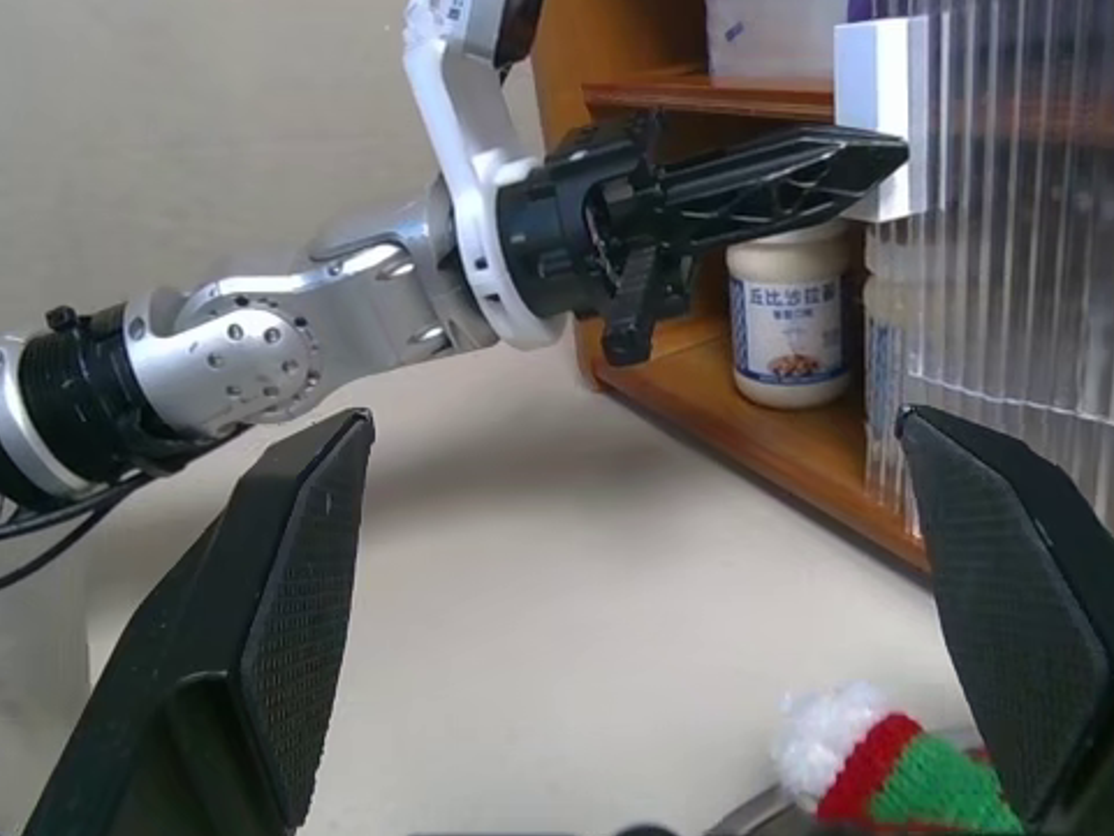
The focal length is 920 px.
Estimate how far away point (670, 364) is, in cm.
46.8
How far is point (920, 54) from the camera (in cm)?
25.6
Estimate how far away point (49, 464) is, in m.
0.31
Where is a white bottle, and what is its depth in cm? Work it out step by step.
Pixel: (783, 276)
Opposite edges: (733, 318), (841, 312)
Size in the image = √((841 − 733)² + (318 − 312)²) = 108 px
True size ≈ 4.5 cm
Distance = focal length × true size ÷ size in the image = 920 × 4.5 ÷ 108 = 38.3 cm
